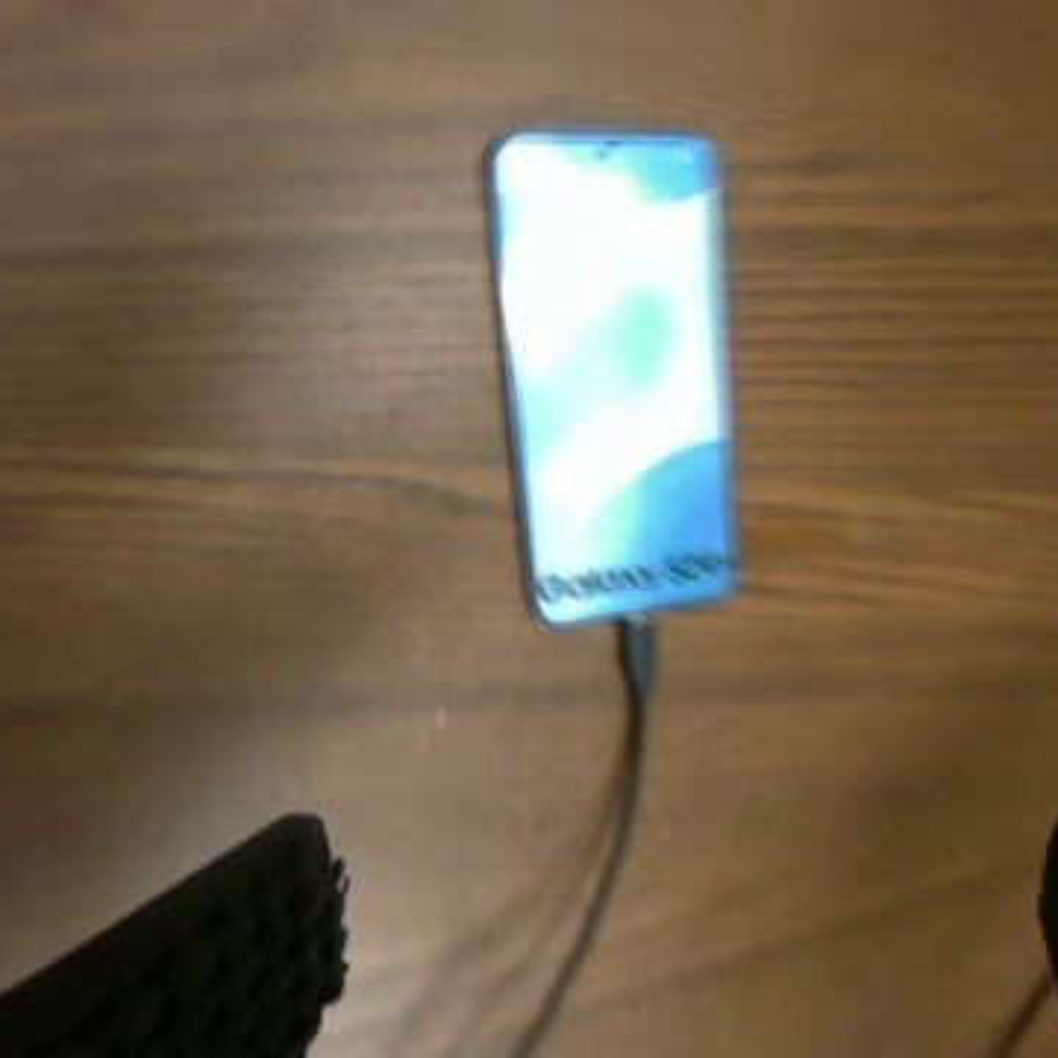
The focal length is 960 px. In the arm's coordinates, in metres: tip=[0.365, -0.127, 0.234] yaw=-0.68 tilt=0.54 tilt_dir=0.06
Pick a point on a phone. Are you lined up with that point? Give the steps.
Phone: at (601, 195)
Spot straight below the gripper: (378, 566)
Error right in the image: about 0.069 m
Error up in the image: about 0.118 m
Image right, in the arm's axes = (cos(yaw), sin(yaw)) = (cos(-0.68), sin(-0.68)) = (0.778, -0.629)
Image up, in the arm's axes = (-sin(yaw), cos(yaw)) = (0.629, 0.778)
Move = error right * image right + error up * image up = 0.069 * (0.778, -0.629) + 0.118 * (0.629, 0.778) = (0.128, 0.048) m
New position = tip + move = (0.365, -0.127) + (0.128, 0.048) = (0.493, -0.079) m
Distance to move = sqrt(0.128^2 + 0.048^2) = 0.137 m
Lined up (within 0.02 m)? 0.137 >= 0.02, so no
